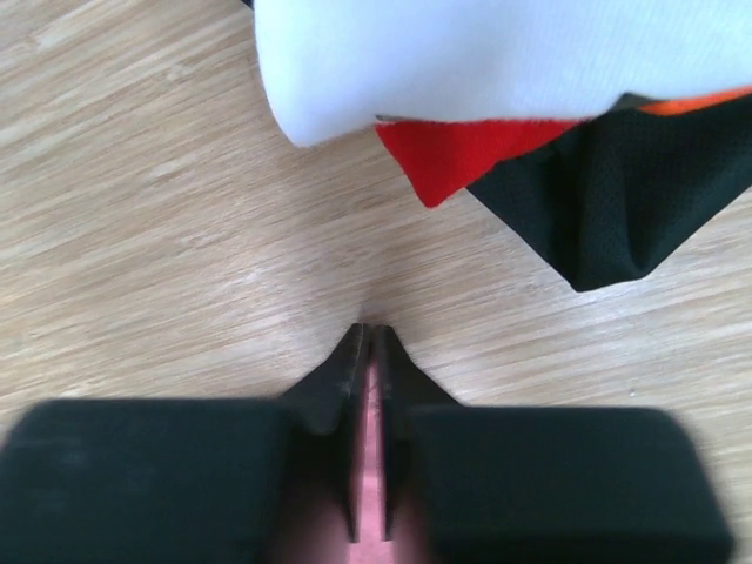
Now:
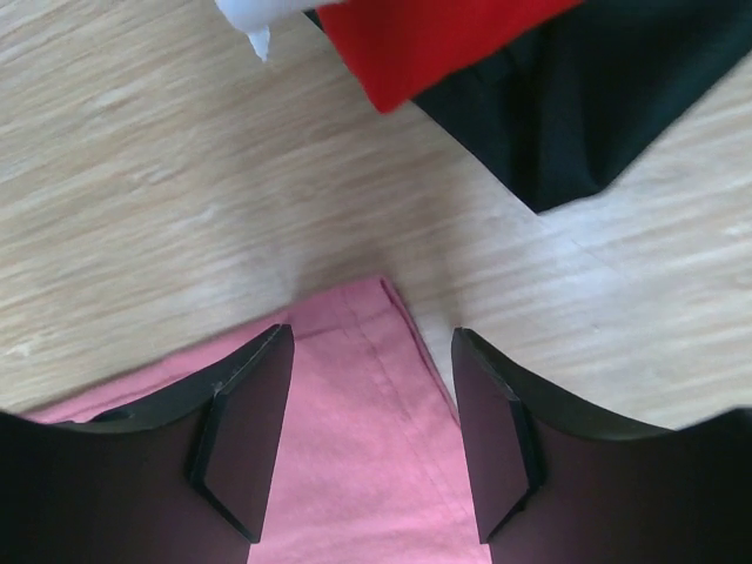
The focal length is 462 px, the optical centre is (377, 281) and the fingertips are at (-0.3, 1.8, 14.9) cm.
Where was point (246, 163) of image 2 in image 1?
[289, 230]
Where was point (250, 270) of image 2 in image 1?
[290, 329]
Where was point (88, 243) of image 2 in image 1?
[137, 300]
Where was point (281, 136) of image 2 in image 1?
[324, 206]
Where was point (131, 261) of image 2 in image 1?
[176, 318]
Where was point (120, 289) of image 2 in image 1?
[165, 343]
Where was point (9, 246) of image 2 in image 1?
[65, 300]
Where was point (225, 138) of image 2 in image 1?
[270, 206]
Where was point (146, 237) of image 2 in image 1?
[191, 296]
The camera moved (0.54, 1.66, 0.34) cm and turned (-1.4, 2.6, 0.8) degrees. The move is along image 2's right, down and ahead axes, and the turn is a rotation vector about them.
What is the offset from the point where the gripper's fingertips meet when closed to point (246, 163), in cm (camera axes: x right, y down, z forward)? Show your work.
Same point in image 1: (289, 230)
Lens distortion: small
Without the rotation = (289, 230) rotated by (1.4, -2.6, -0.8) degrees = (266, 219)
Disparity in y = 219 − 163 = 56 px
Pixels from centre = 219 − 281 = -62 px
Depth = (focal length × move down − pixels from centre × move ahead) / disparity = (462 × 1.66 − (-62) × 0.34) / 56 = (766.92 − (-21.08)) / 56 = 788 / 56 = 14.1 cm
Right of the camera = (x − centre x) × depth / focal length = (246 − 377) × 14.1 / 462 = -4.0 cm
Down from the camera = (y − centre y) × depth / focal length = (163 − 281) × 14.1 / 462 = -3.6 cm
Offset = (right, down, depth) − fingertips = (-4.0, -3.6, 14.1) − (-0.3, 1.8, 14.9) = (-3.7, -5.4, -0.8) cm
Would the fingertips close on that exact spot? no
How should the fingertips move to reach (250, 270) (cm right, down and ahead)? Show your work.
Same point in image 1: (290, 329)
Lens distortion: small
Without the rotation = (290, 329) rotated by (1.4, -2.6, -0.8) degrees = (269, 319)
Disparity in y = 319 − 270 = 49 px
Pixels from centre = 319 − 281 = 38 px
Depth = (focal length × move down − pixels from centre × move ahead) / disparity = (462 × 1.66 − 38 × 0.34) / 49 = (766.92 − 12.92) / 49 = 754 / 49 = 15.4 cm
Right of the camera = (x − centre x) × depth / focal length = (250 − 377) × 15.4 / 462 = -4.2 cm
Down from the camera = (y − centre y) × depth / focal length = (270 − 281) × 15.4 / 462 = -0.4 cm
Offset = (right, down, depth) − fingertips = (-4.2, -0.4, 15.4) − (-0.3, 1.8, 14.9) = (-3.9, -2.2, 0.5) cm
Would the fingertips close on that exact spot? no
